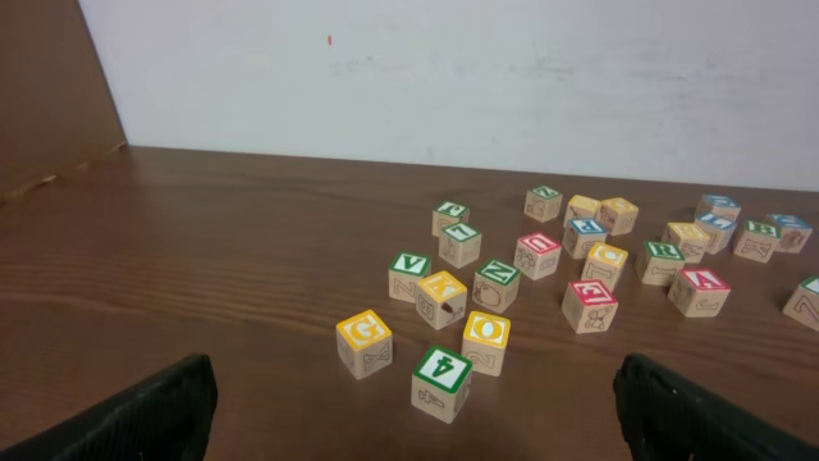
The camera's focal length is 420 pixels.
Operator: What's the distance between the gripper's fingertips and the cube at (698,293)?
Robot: 0.336 m
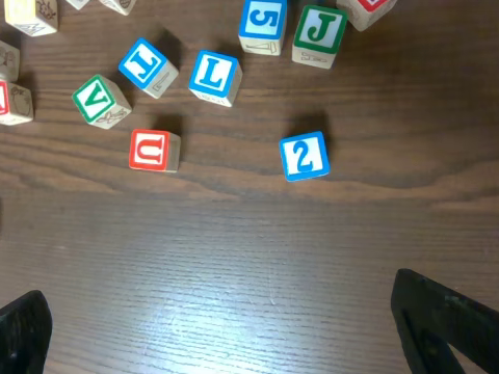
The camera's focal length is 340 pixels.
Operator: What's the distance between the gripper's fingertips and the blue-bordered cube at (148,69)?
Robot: 0.207 m
